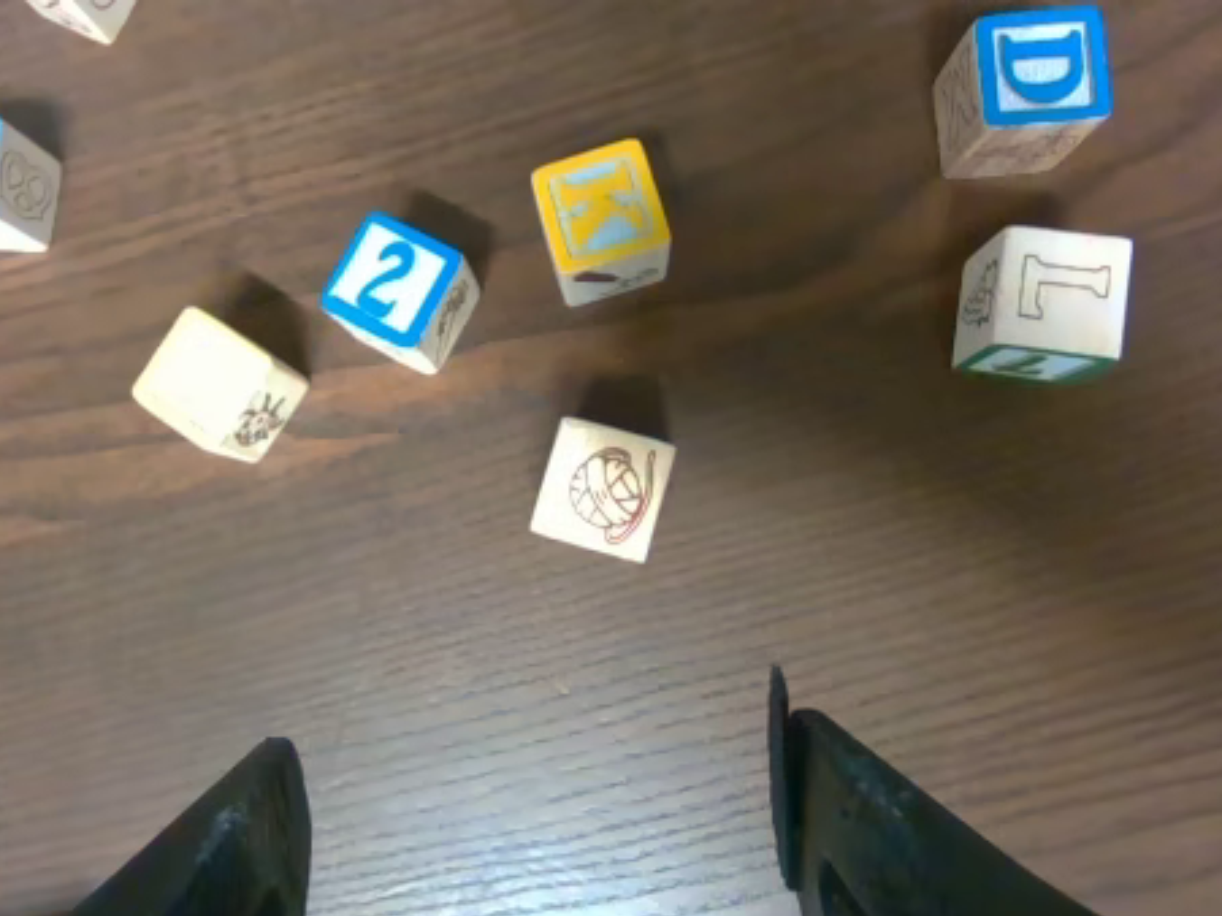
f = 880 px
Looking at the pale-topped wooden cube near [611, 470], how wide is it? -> 30 mm
